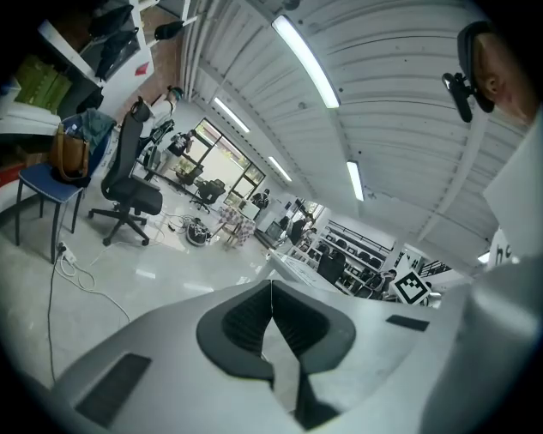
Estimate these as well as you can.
[request] Distance from camera to the spot at (178, 221): does it exceed 20 feet?
A) No
B) Yes
[reply] A)
[request] Is the spot at (195, 207) nearer to the camera than the spot at (363, 179), or the other way round?
A) the spot at (195, 207)
B) the spot at (363, 179)
[reply] B)
[request] What depth would a depth sensor at the camera report for the spot at (257, 262)?
A) 5.1 feet
B) 9.5 feet
C) 1.5 feet
D) 2.8 feet
[reply] B)
[request] Please tell me the depth of the spot at (327, 270) as seen from the camera.
A) 6.1 feet
B) 1.6 feet
C) 3.1 feet
[reply] A)
[request] What's the straight distance from the spot at (327, 270) over to the spot at (257, 262)?
A) 1.4 feet
B) 0.7 feet
C) 2.7 feet
D) 5.2 feet
[reply] D)
[request] Report the point-to-point distance between the spot at (321, 123) and the spot at (178, 221).
A) 10.5 feet
B) 2.5 feet
C) 4.0 feet
D) 6.5 feet
[reply] A)
[request] camera to the spot at (321, 123) distance pls
A) 13.5 feet
B) 6.8 feet
C) 26.5 feet
[reply] B)
